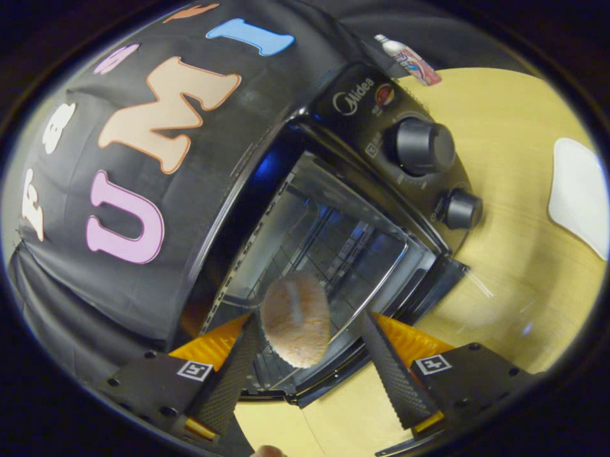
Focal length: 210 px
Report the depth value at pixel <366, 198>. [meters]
About 0.109 meters.
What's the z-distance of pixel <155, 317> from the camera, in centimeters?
About 58.8 centimeters.
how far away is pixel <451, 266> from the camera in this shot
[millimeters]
About 141 millimeters.
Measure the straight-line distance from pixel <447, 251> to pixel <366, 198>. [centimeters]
About 10.0 centimeters.
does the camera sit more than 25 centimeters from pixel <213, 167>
Yes.
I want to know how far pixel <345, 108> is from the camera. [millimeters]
About 72 millimeters.
